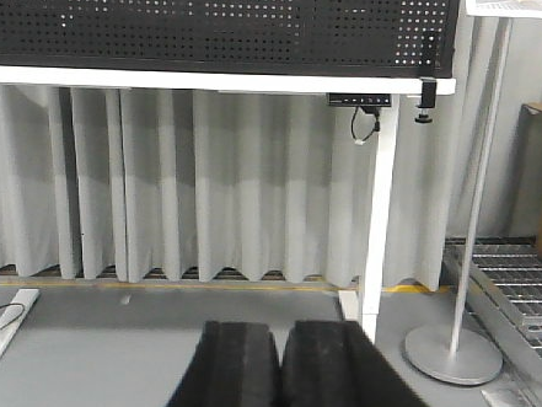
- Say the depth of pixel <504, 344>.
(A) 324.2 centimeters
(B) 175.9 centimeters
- (B)
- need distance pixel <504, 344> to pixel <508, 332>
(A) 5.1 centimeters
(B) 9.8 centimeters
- (A)
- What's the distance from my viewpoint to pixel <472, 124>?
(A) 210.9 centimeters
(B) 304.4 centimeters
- (A)
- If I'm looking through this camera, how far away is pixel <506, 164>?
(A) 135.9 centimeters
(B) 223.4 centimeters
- (B)
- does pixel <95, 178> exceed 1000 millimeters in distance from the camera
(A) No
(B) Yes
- (B)
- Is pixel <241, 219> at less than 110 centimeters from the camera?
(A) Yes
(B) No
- (B)
